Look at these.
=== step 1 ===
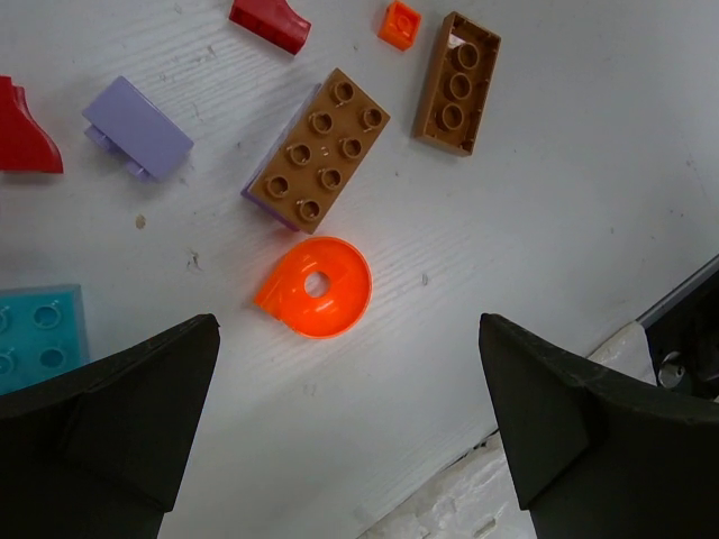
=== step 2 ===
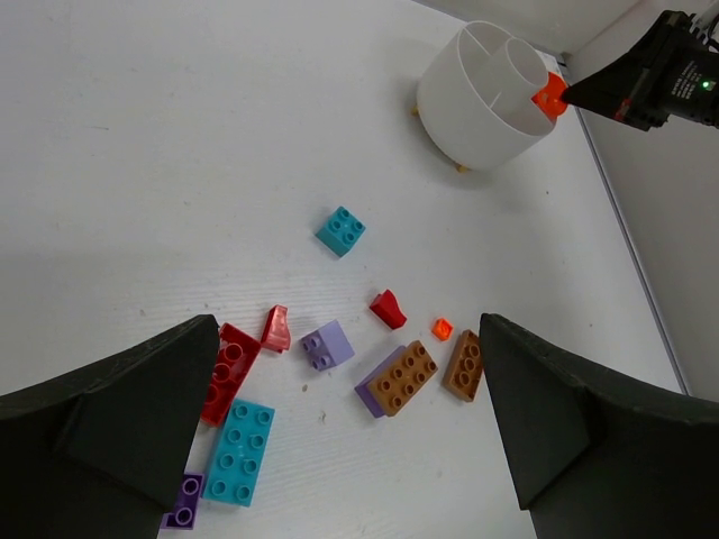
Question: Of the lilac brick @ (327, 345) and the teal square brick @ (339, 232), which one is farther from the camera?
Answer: The teal square brick

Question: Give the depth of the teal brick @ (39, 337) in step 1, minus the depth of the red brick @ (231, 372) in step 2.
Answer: -5.7 inches

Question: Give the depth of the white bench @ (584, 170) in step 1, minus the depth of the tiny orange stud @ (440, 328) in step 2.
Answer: -5.9 inches

